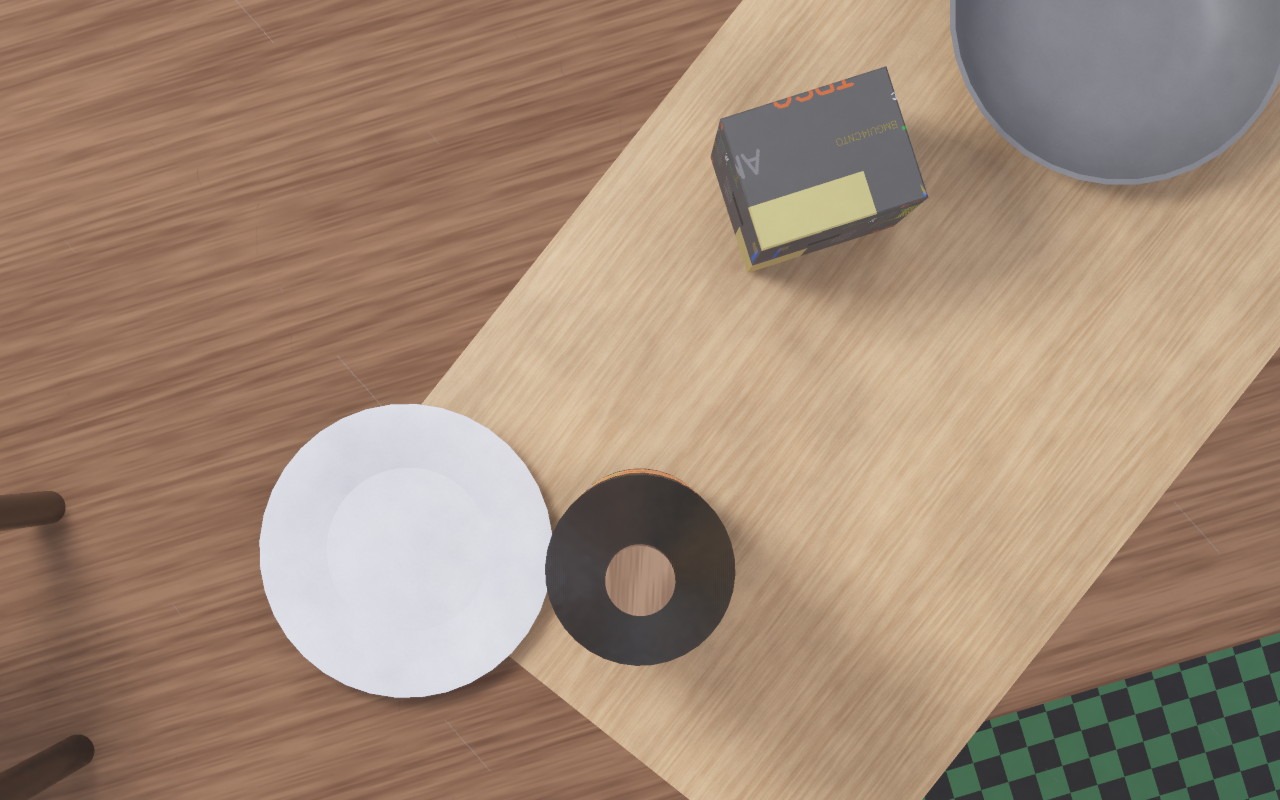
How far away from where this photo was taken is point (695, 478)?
1308 mm

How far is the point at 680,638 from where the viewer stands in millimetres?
1058

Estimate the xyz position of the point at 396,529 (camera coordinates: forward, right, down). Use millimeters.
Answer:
(1304, -136, 72)

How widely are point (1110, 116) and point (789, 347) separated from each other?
222 mm

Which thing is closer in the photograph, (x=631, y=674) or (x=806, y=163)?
(x=806, y=163)

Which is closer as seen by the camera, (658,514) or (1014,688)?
(658,514)

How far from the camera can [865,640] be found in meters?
1.307

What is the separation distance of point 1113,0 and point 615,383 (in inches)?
13.89

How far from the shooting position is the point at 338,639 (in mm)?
1295

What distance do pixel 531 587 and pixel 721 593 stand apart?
248 millimetres

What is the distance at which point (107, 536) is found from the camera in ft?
4.293

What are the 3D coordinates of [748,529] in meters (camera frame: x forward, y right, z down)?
(1.308, 0.061, 0.073)

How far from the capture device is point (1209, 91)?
51.12 inches

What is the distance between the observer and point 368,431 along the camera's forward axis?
1.295 meters

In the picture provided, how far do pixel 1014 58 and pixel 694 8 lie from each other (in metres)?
0.182

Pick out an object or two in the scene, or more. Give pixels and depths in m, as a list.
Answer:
- box (816, 169): 1.151 m

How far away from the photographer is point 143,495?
130.9 centimetres

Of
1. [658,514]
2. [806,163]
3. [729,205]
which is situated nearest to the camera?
[658,514]
